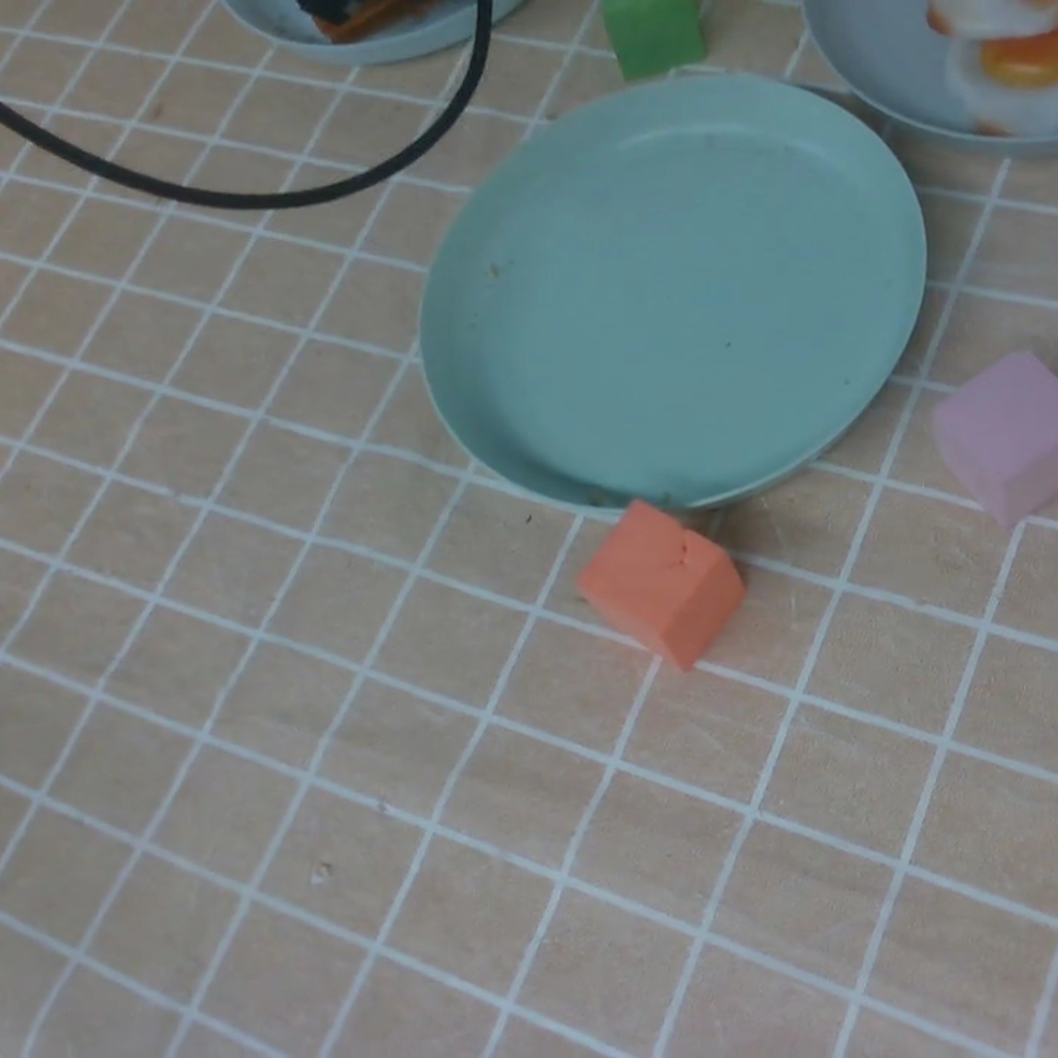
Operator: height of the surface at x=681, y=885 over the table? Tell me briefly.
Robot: Measured up from the table, the surface at x=681, y=885 is at 0 millimetres.
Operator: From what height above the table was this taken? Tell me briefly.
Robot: The camera is 394 millimetres above the table.
